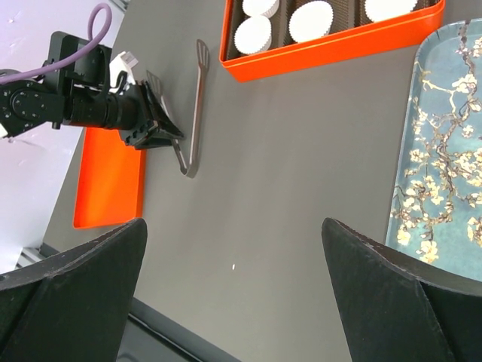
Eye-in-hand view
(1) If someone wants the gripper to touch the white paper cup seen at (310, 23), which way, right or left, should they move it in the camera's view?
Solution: Right
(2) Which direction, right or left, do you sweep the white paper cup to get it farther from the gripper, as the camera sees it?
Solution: Right
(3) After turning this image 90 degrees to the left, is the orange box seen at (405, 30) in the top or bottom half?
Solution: Top
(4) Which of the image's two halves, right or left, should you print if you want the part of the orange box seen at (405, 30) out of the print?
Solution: Left
